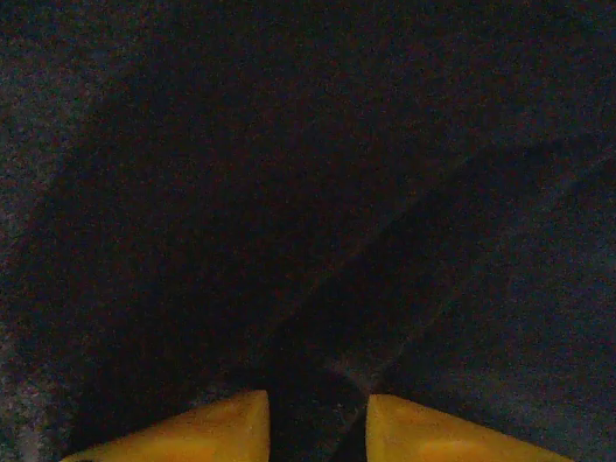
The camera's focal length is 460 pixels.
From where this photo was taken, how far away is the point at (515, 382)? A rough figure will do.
9 centimeters
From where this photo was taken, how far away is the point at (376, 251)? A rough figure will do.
9 centimeters
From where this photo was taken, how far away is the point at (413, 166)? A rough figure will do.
9 centimeters
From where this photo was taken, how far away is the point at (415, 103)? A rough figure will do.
9 centimeters
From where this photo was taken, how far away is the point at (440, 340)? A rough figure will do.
9 centimeters
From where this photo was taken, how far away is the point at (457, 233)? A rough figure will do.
9 centimeters
